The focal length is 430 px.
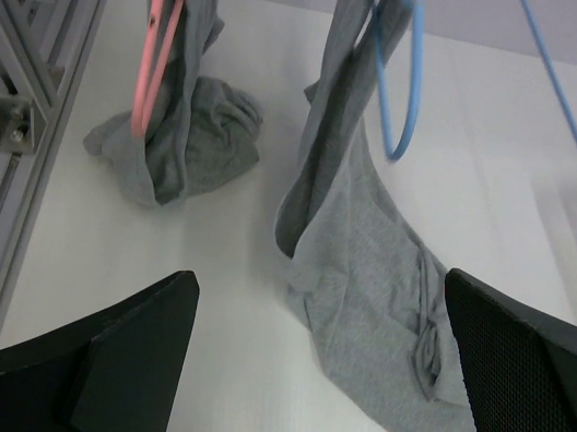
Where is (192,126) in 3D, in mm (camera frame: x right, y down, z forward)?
(-105, -99, 479)

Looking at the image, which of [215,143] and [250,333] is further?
[215,143]

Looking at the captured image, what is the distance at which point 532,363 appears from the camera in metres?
0.083

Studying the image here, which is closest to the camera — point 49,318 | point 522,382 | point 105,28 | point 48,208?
point 522,382

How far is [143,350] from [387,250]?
439 millimetres

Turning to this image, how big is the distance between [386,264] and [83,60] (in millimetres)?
455

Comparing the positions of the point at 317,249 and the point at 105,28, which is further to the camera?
the point at 105,28

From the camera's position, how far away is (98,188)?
19.21 inches

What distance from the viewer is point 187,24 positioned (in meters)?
0.261

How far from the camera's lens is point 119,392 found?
9.6 centimetres

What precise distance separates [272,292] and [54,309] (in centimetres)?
21.4

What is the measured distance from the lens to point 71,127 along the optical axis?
51.7 cm

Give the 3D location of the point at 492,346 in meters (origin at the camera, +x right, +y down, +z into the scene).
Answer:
(0.052, 0.033, 0.104)

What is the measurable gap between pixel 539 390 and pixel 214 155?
432mm

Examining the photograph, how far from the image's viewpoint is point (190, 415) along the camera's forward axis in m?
0.399

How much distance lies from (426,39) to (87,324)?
0.764m

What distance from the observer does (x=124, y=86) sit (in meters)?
0.558

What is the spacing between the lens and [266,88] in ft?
1.977

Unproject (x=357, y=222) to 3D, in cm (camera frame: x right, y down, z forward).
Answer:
(8.7, 0.8, 52.7)

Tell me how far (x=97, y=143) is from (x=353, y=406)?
381 millimetres

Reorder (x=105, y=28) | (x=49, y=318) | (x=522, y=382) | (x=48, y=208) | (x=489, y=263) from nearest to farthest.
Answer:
(x=522, y=382) → (x=49, y=318) → (x=48, y=208) → (x=489, y=263) → (x=105, y=28)

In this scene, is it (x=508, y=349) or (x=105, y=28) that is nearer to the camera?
(x=508, y=349)

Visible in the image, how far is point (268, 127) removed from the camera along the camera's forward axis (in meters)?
0.572
